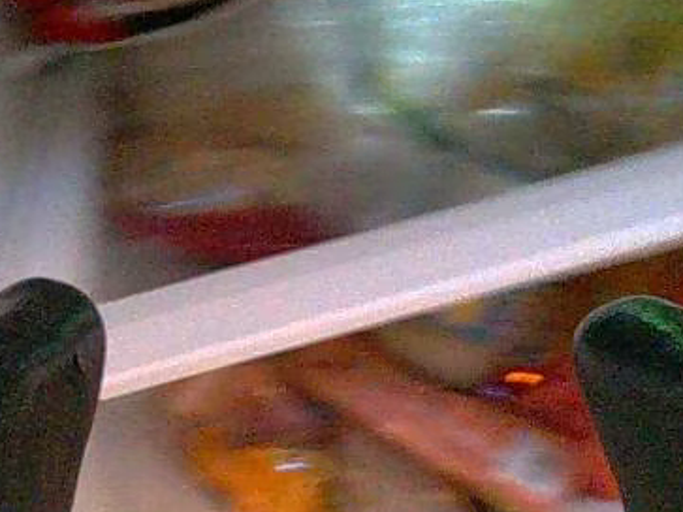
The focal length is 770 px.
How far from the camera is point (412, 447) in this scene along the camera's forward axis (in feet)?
1.222

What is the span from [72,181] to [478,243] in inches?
7.23

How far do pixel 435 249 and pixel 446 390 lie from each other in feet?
0.575

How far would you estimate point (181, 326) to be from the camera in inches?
8.68

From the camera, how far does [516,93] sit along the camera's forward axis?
1.293 feet

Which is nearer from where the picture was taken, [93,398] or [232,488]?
[93,398]

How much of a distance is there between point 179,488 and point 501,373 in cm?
17.3

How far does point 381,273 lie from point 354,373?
0.156 meters

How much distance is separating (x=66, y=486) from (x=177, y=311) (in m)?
0.139

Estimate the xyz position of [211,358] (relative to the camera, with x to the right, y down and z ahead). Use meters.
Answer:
(-0.038, 0.030, 0.219)

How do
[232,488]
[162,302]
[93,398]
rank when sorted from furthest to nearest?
[232,488], [162,302], [93,398]

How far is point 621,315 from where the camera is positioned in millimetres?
98

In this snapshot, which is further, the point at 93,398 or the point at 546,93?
the point at 546,93

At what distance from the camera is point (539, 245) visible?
0.755ft

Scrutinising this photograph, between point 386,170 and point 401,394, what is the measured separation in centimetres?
11.8

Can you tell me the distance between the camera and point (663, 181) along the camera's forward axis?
0.776 ft

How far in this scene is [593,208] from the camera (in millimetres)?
233

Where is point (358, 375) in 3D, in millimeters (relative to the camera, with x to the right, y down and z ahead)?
(8, 58, 373)

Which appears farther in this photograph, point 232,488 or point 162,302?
point 232,488

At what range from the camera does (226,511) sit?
34.6cm

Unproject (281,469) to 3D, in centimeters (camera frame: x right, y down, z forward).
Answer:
(-2.9, 10.2, 36.1)

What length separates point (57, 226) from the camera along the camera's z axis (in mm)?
285

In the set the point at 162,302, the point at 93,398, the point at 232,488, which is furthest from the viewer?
the point at 232,488
